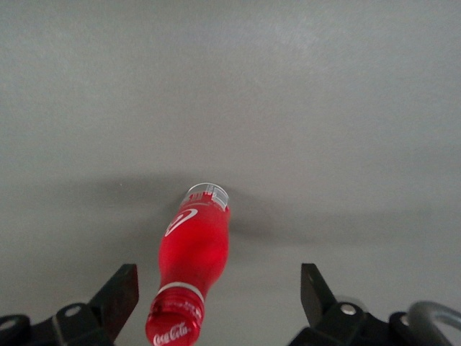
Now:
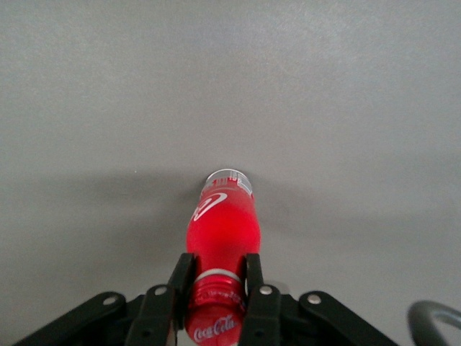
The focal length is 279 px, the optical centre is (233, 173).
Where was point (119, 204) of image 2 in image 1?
[107, 215]
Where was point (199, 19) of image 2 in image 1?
[175, 38]
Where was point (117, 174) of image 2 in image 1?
[104, 186]
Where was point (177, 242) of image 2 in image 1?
hidden
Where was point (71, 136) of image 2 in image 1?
[59, 153]
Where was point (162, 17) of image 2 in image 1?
[139, 38]
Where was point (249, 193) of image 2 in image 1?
[223, 206]
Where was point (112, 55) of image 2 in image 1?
[94, 75]
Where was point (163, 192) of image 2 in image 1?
[148, 202]
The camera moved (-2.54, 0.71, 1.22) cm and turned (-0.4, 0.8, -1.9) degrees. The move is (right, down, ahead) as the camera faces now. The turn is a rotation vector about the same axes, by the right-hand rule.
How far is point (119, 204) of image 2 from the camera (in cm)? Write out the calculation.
Same point in image 1: (107, 215)
Lens distortion: small
Without the rotation = (107, 215) rotated by (0.4, -0.8, 1.9) degrees = (101, 209)
Parallax in x = 101 - 119 = -18 px
Pixels from centre = 101 - 233 = -132 px
Depth = (focal length · move right - pixels from centre · move ahead) / parallax = (279 · (-2.54) - (-132) · 1.22) / (-18) = (-708.66 - (-161.04)) / (-18) = -547.62 / (-18) = 30.4 cm
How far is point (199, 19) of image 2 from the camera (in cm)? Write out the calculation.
Same point in image 1: (175, 38)
Lens distortion: small
Without the rotation = (175, 38) rotated by (0.4, -0.8, 1.9) degrees = (175, 33)
Parallax in x = 175 - 199 = -24 px
Pixels from centre = 175 - 233 = -58 px
Depth = (focal length · move right - pixels from centre · move ahead) / parallax = (279 · (-2.54) - (-58) · 1.22) / (-24) = (-708.66 - (-70.76)) / (-24) = -637.9 / (-24) = 26.6 cm
